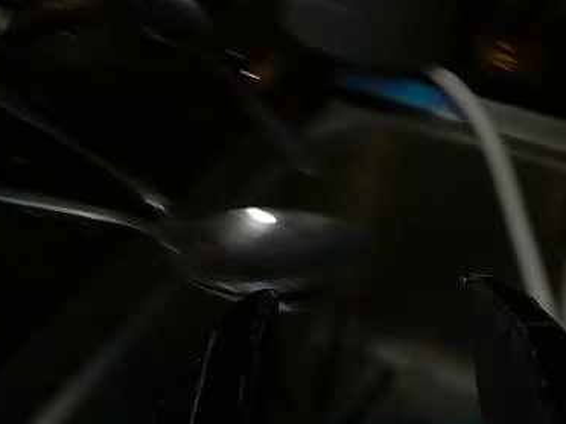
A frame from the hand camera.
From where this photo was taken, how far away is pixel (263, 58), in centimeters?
35.4 centimeters
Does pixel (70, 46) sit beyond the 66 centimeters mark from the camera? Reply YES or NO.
NO
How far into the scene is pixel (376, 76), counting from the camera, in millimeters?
367 millimeters
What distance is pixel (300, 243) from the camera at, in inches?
7.8 inches
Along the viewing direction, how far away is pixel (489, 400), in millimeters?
95 millimeters
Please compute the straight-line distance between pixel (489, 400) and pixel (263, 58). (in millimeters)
288 millimeters
